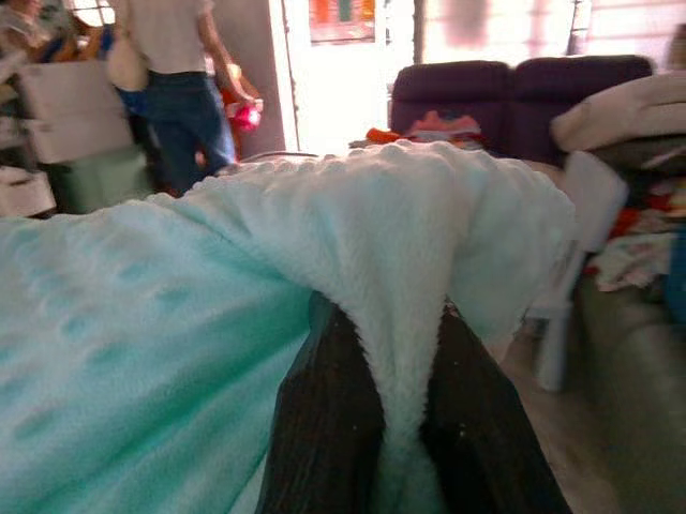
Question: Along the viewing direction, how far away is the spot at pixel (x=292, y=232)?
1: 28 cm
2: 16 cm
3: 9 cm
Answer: 3: 9 cm

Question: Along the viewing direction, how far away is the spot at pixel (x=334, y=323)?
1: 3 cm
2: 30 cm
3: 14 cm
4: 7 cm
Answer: 4: 7 cm

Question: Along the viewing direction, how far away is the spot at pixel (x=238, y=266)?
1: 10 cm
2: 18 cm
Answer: 1: 10 cm

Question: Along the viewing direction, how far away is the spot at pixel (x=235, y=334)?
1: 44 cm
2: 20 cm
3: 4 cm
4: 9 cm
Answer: 4: 9 cm

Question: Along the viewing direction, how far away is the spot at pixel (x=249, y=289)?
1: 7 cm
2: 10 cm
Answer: 2: 10 cm

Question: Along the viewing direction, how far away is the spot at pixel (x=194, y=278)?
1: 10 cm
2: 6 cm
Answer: 1: 10 cm

